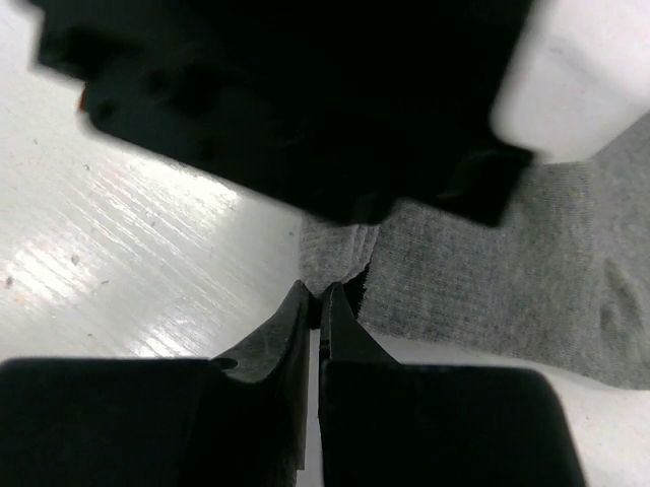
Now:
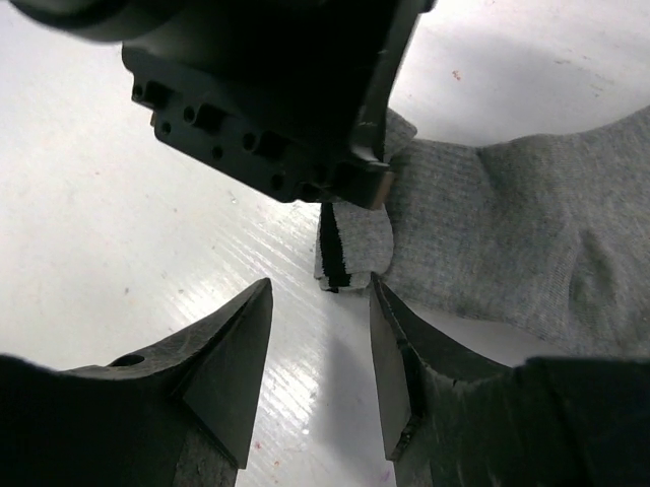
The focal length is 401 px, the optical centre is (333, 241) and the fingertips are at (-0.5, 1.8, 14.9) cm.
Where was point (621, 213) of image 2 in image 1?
[626, 236]
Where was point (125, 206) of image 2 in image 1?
out of view
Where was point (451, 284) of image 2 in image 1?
[484, 318]
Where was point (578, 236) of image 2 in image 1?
[602, 267]
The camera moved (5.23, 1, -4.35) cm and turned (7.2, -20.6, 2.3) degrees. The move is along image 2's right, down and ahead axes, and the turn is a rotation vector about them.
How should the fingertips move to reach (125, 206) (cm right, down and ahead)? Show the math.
In image 1: out of view, so can't triangulate
Depth ≈ 23.1 cm
Right of the camera = (x − centre x) × depth / focal length = (125 − 333) × 23.1 / 401 = -12.0 cm
Down from the camera = (y − centre y) × depth / focal length = (206 − 241) × 23.1 / 401 = -2.0 cm
Offset = (right, down, depth) − fingertips = (-12.0, -2.0, 23.1) − (-0.5, 1.8, 14.9) = (-11.5, -3.8, 8.2) cm
Would closing now pinch that exact spot? no
